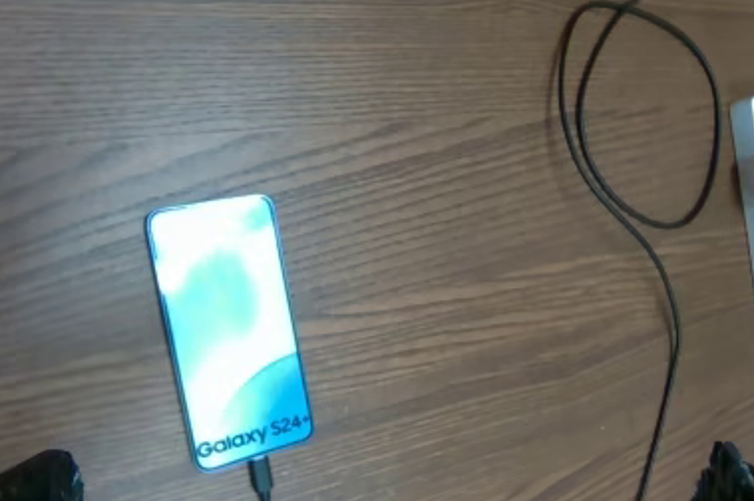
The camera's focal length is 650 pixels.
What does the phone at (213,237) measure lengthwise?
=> 15.7 centimeters
